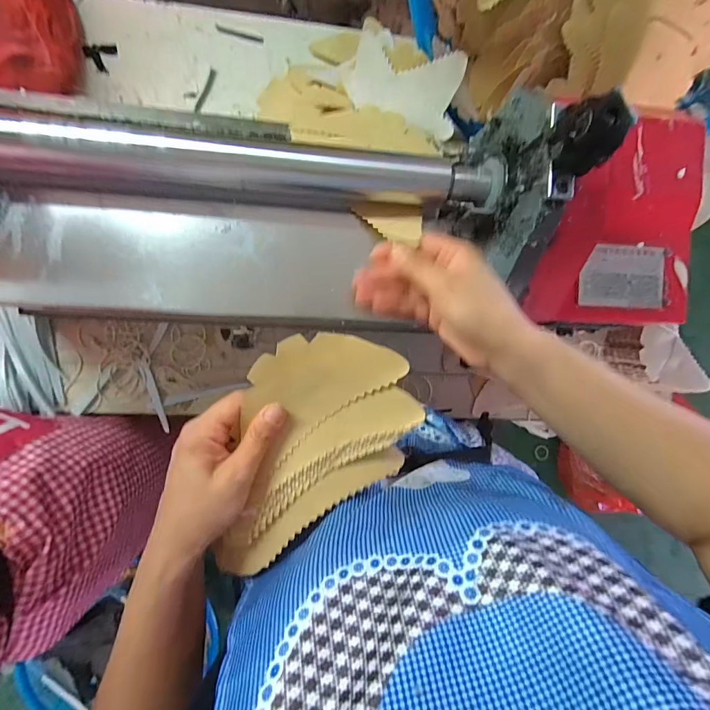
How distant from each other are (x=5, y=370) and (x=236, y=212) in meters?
0.380

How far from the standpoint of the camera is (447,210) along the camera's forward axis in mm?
370

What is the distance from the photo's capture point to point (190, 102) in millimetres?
514

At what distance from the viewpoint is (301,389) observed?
0.990 feet

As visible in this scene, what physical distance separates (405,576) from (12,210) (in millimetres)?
407

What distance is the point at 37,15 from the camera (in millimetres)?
417

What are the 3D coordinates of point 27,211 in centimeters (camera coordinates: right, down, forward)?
(-27.2, -11.9, 32.3)

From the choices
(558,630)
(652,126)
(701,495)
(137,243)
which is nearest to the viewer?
(558,630)

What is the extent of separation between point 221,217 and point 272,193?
0.167 feet

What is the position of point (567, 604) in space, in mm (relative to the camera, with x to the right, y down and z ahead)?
(90, 106, 166)

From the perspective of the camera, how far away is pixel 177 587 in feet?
0.883

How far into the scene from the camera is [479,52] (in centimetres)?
47.3

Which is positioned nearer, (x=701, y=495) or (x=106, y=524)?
(x=701, y=495)

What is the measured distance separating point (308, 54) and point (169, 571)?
2.040ft

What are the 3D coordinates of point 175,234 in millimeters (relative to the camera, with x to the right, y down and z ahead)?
(-156, -104, 338)

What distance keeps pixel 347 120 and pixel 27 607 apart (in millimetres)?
561

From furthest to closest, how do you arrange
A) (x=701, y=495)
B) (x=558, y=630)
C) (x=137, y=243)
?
1. (x=137, y=243)
2. (x=701, y=495)
3. (x=558, y=630)

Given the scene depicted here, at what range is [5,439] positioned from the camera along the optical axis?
0.381 m

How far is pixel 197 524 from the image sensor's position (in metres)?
0.266

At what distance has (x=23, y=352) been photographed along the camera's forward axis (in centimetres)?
48.7

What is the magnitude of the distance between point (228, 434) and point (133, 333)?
301mm

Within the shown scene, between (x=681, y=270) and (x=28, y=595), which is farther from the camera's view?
(x=681, y=270)

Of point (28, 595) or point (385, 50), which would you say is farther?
point (385, 50)
